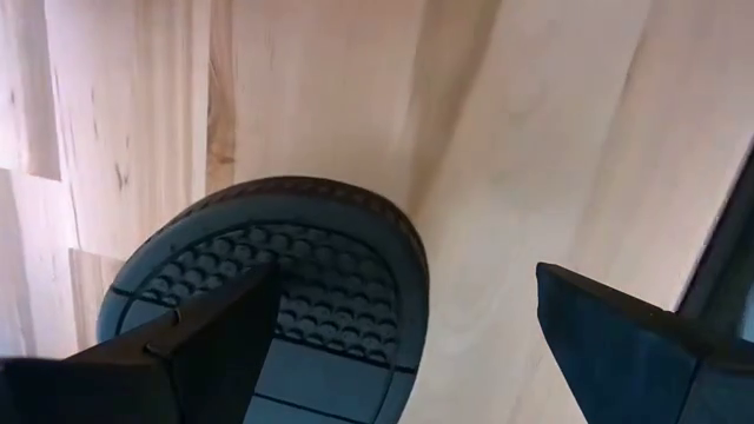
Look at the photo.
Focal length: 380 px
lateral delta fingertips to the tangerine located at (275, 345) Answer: not visible
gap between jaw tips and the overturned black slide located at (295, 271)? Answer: 1.3 inches
